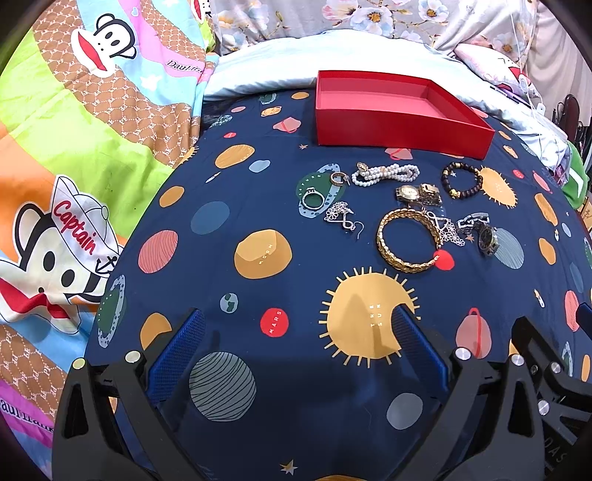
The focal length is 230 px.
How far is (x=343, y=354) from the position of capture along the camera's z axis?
126 millimetres

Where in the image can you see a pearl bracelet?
(385, 173)

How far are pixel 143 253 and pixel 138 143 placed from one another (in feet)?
0.748

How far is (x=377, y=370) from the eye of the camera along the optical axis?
117mm

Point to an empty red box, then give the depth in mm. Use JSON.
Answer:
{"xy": [403, 126], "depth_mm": 218}

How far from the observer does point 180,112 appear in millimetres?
350

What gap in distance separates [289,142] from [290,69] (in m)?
0.303

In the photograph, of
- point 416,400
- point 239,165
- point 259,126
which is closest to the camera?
point 416,400

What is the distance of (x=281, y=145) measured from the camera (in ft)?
0.884

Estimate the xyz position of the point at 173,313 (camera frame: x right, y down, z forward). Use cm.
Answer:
(-9.4, 5.6, 15.0)

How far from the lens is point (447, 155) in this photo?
0.231 meters

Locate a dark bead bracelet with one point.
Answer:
(463, 181)

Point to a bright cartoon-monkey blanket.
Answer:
(74, 167)

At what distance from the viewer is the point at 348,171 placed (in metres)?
0.226

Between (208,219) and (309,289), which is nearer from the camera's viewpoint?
(309,289)

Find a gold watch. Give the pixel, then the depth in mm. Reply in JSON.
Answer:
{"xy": [415, 193], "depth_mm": 190}

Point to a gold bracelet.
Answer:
(392, 252)

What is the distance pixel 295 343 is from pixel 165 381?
0.283ft

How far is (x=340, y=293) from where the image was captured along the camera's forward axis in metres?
0.151

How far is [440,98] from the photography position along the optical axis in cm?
30.6

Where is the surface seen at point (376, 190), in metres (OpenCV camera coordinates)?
(0.078, -0.048, 0.207)

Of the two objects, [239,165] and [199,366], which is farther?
[239,165]

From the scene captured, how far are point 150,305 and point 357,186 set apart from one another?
0.218 metres
